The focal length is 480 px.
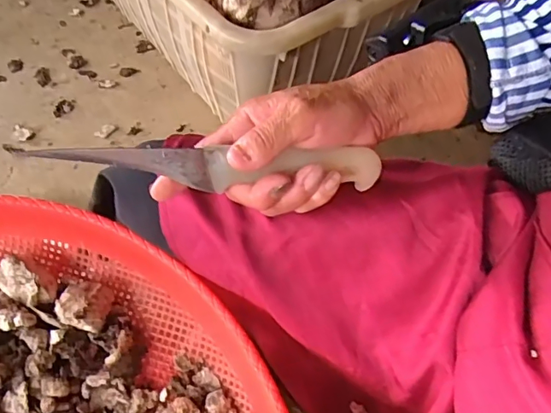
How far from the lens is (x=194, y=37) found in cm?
71.7

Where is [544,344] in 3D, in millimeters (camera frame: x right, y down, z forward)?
(151, 78, 282)

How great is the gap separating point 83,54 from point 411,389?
91.2cm

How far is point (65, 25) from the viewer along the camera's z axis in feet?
3.309

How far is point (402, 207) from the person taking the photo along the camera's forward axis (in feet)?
1.109

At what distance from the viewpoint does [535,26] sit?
0.318 m

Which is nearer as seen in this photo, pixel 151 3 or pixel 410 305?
pixel 410 305

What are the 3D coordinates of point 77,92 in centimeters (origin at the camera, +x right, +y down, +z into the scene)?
(-38.5, -22.2, 90.5)

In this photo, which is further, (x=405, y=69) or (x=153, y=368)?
(x=153, y=368)

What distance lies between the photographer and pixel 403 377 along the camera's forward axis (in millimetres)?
353

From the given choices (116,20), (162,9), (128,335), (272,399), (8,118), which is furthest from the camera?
(116,20)

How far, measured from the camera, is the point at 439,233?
13.38 inches

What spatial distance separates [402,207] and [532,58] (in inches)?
4.77

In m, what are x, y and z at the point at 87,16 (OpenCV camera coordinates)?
(-0.411, -0.416, 1.024)

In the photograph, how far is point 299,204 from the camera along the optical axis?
0.312 meters

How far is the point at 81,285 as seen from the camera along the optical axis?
0.385 metres

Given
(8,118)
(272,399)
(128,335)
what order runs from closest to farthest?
(272,399) → (128,335) → (8,118)

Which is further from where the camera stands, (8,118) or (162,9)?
(8,118)

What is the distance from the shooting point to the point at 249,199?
306 mm

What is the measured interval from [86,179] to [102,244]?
1.571 ft

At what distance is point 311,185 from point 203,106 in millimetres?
655

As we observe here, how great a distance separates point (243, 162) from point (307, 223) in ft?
0.235

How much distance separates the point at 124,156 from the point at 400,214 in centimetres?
18.8
